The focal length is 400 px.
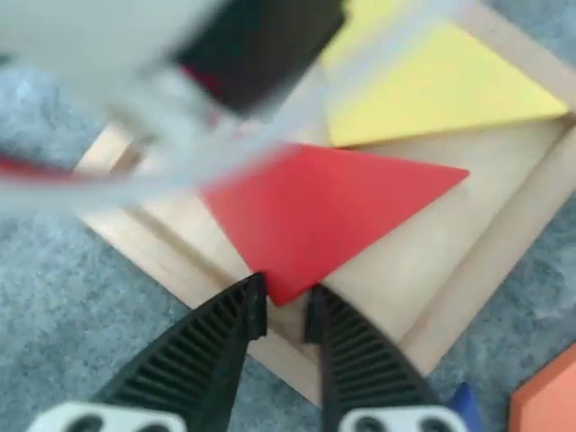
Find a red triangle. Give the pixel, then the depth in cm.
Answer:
(314,217), 11.8 cm

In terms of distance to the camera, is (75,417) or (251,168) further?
(251,168)

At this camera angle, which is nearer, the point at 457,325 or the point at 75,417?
the point at 75,417

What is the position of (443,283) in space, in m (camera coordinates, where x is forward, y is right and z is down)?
(0.123, 0.044, 0.020)

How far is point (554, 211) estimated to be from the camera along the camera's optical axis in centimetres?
12.0

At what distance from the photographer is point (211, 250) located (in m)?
0.127

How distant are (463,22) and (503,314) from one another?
87mm

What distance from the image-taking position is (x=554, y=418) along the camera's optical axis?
0.115 m

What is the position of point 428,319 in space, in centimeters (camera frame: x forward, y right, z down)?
(12.2, 4.0, 3.1)

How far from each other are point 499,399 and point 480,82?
94 mm

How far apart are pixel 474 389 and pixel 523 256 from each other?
4.3cm

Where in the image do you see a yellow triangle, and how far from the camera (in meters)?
(433,82), 0.115 meters

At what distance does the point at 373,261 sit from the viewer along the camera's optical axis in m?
0.124

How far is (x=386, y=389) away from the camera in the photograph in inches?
3.18

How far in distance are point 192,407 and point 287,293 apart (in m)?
0.050

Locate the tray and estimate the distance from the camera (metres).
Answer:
[468,270], 0.122 metres

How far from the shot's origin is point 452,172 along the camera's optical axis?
0.113m

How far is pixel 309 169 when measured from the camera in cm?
11.7

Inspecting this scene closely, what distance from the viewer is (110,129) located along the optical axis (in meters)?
0.125

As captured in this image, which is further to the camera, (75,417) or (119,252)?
(119,252)
